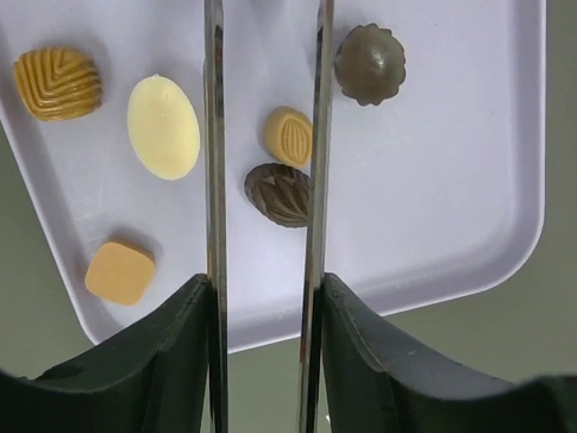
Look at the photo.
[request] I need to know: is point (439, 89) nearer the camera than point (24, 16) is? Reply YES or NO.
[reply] NO
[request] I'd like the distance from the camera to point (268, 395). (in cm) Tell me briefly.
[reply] Close to 24.8 cm.
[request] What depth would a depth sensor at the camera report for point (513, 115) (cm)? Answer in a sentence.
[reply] That's 21.7 cm.
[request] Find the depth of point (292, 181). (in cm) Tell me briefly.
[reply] Looks like 19.8 cm.
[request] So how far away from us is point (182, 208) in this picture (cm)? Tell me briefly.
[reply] Estimated at 20.6 cm.
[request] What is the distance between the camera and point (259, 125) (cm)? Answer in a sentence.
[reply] It's roughly 20.0 cm from the lens.
